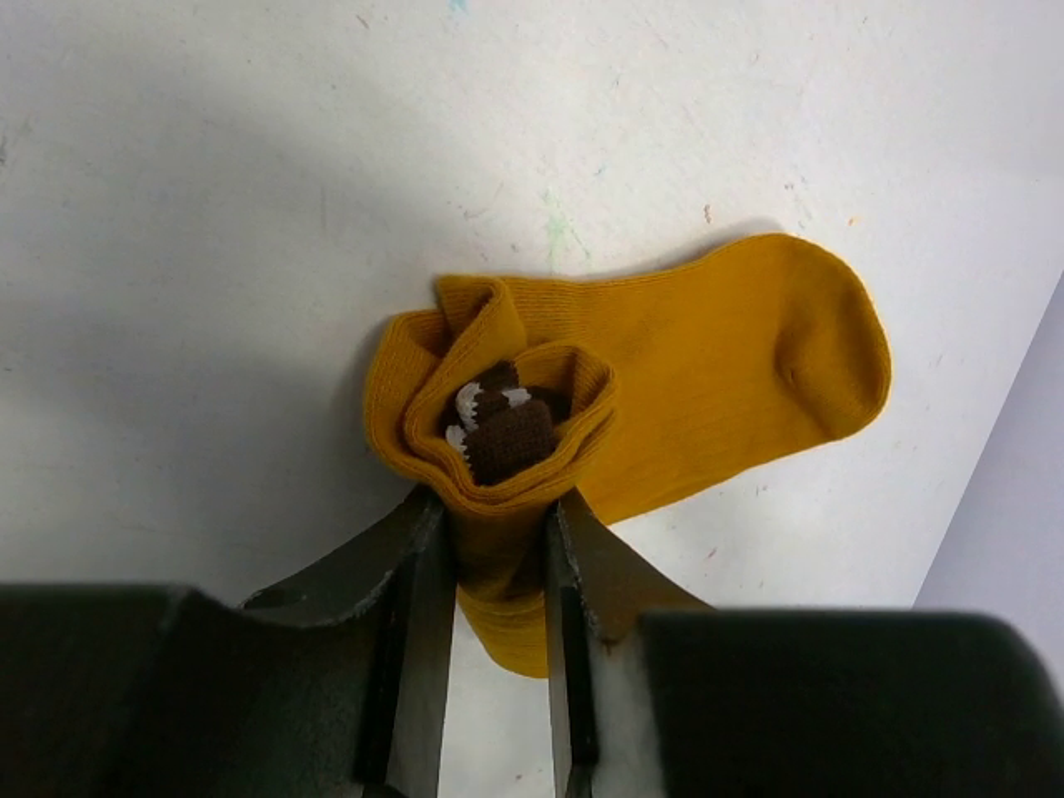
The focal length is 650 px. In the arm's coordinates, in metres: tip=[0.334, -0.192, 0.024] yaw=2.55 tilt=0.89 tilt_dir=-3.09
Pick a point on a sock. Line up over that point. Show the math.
Sock: at (722, 364)
Where the gripper would land: (460, 456)
Error right in the picture ~ 0.094 m
Error up in the picture ~ 0.005 m
Picture right, in the arm's axes = (cos(yaw), sin(yaw)) = (cos(2.55), sin(2.55)) = (-0.830, 0.558)
Picture up, in the arm's axes = (-sin(yaw), cos(yaw)) = (-0.558, -0.830)
Move = error right * picture right + error up * picture up = 0.094 * (-0.830, 0.558) + 0.005 * (-0.558, -0.830) = (-0.081, 0.048) m
Goal = tip + move = (0.334, -0.192) + (-0.081, 0.048) = (0.253, -0.144) m
Length of the move = sqrt((-0.081)**2 + 0.048**2) = 0.094 m
Lined up before the move (within 0.02 m)? 0.094 >= 0.02, so no
